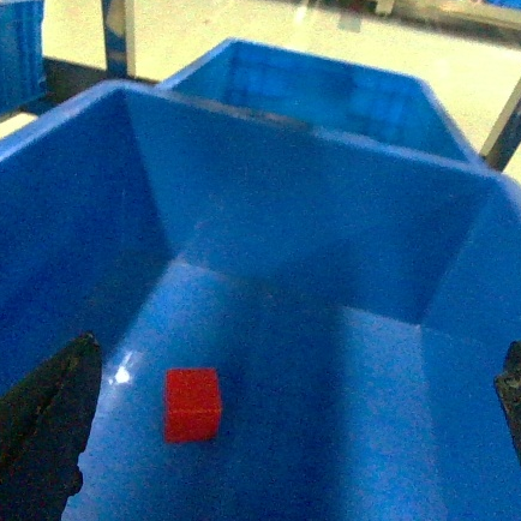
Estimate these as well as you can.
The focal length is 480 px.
Tell me if the small matte red cube would slide into a 78 millimetres opening without touching the sides. Return a boolean.
Answer: true
nearer the camera? the large deep blue crate at x=364, y=377 or the small matte red cube
Answer: the small matte red cube
